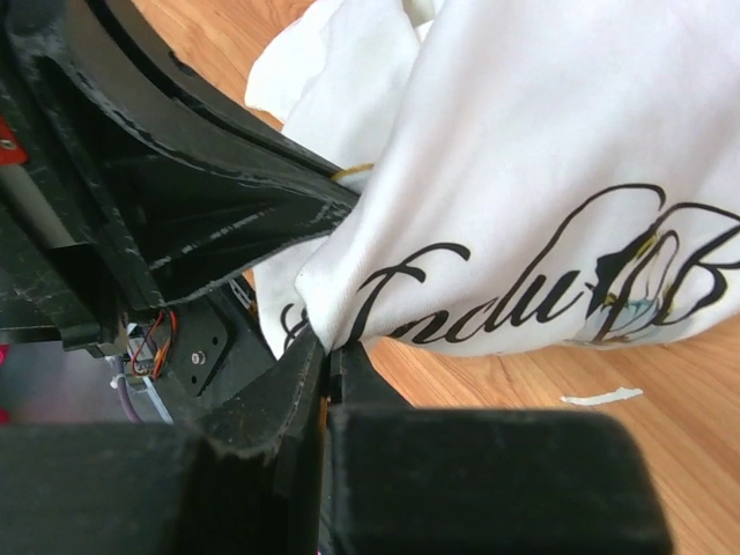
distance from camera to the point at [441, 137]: 5 in
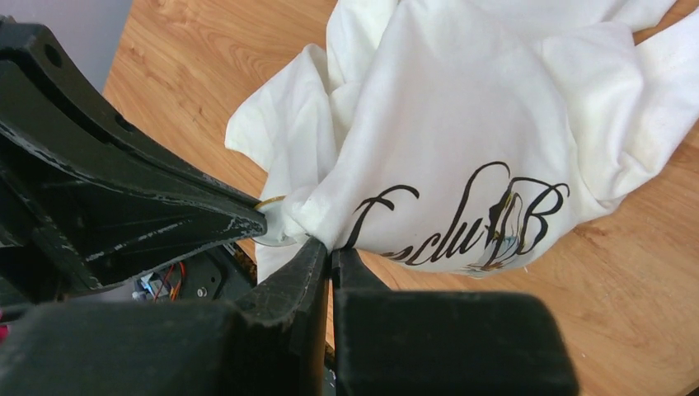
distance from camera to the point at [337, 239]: 5 in
